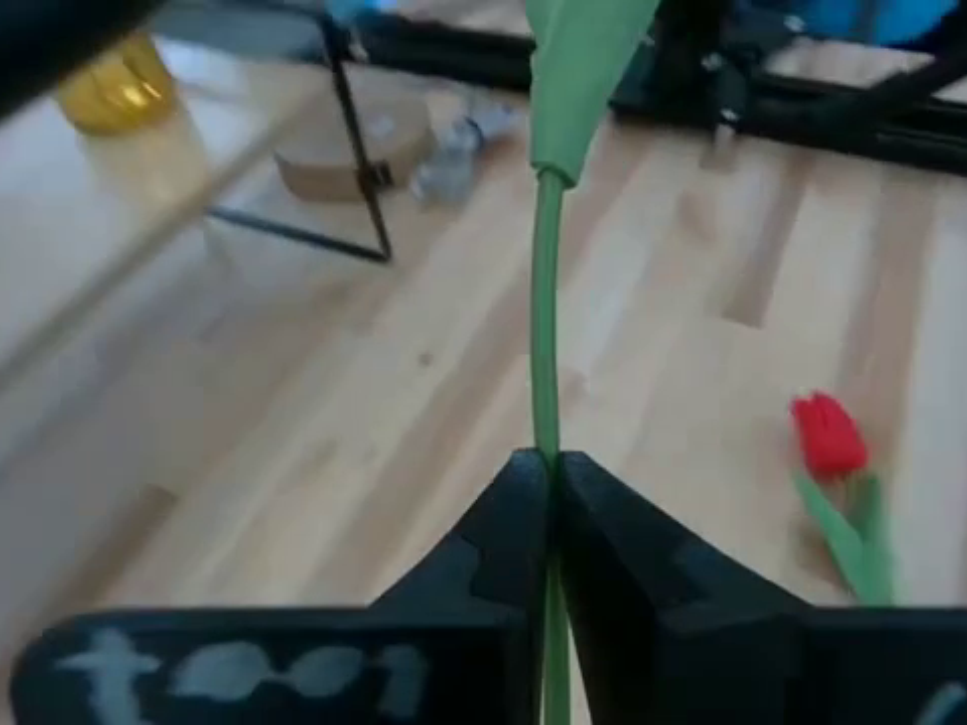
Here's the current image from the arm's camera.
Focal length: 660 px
> Rotating the image by a half turn, which half holds the yellow vase, left or right?
Right.
> If this photo were flipped left-to-right, on which side would the yellow vase appear, right or left?
Right.
